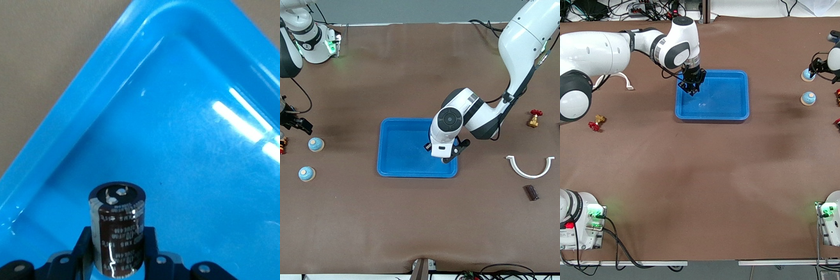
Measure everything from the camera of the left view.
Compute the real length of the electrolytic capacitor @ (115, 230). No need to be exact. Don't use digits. five centimetres
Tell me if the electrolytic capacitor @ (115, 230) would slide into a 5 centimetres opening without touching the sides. yep
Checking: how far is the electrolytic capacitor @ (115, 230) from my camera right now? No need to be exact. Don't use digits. twelve centimetres
